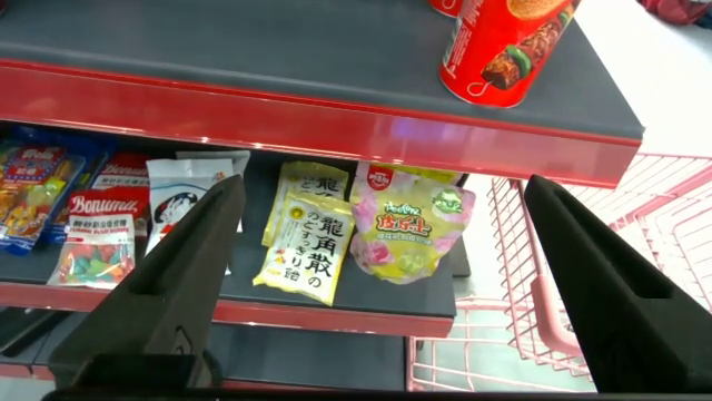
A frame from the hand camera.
Along the camera's viewing axis, the surface at (362,325) is 60.7 centimeters out.
Between the surface at (621,113) and the surface at (116,140), the one lying at greater depth is the surface at (116,140).
Between the surface at (295,224) and the surface at (589,124), the one more in the foreground is the surface at (589,124).
